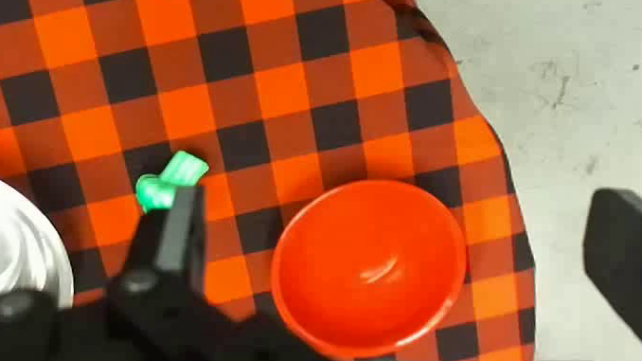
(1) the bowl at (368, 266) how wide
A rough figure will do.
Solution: Width-wise, the bowl at (368, 266) comes in at 16 centimetres.
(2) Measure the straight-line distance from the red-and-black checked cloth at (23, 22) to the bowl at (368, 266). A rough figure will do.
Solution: The vector from the red-and-black checked cloth at (23, 22) to the bowl at (368, 266) has a length of 35 centimetres.
